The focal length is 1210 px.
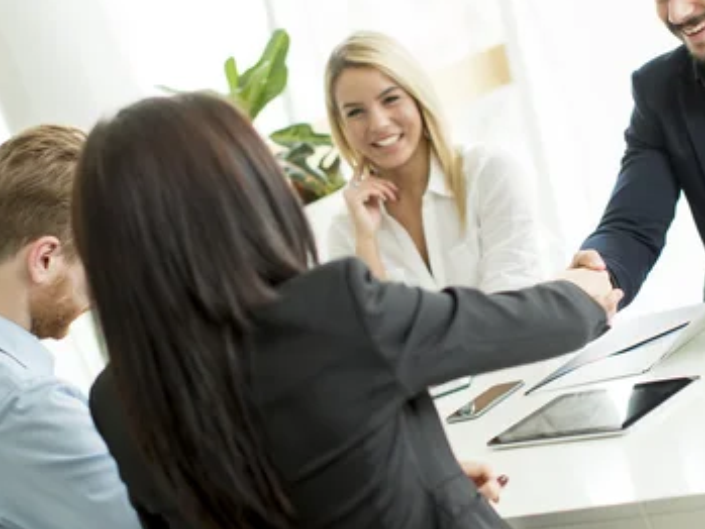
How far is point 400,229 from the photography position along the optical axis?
2792 mm

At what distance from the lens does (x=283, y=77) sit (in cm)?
363

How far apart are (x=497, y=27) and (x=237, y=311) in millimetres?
2871

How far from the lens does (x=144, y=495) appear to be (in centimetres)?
114

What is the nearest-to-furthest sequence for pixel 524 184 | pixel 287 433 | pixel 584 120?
1. pixel 287 433
2. pixel 524 184
3. pixel 584 120

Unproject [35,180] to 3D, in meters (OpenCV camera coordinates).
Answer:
(-0.40, -0.11, 1.56)

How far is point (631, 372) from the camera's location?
5.08 feet

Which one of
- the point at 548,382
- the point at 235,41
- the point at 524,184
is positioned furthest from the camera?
the point at 235,41

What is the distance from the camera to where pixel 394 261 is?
9.14 feet

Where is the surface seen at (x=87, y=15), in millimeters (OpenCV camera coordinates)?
(-696, -658, 3228)

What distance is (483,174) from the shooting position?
8.77 feet

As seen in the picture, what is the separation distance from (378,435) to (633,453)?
29cm

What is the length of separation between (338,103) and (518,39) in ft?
2.69

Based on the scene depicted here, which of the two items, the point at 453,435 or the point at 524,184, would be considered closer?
the point at 453,435

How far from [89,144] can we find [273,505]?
35 cm

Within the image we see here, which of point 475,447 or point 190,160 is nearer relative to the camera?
point 190,160

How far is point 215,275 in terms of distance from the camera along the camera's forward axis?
1.01 m

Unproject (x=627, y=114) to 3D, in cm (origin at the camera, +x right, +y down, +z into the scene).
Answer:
(75, -41, 326)

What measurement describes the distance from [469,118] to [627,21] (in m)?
0.74

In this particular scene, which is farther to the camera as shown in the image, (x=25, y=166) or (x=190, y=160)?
(x=25, y=166)

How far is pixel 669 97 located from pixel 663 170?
0.43 ft

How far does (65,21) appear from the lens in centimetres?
319

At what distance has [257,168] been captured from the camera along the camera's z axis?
1.04 meters
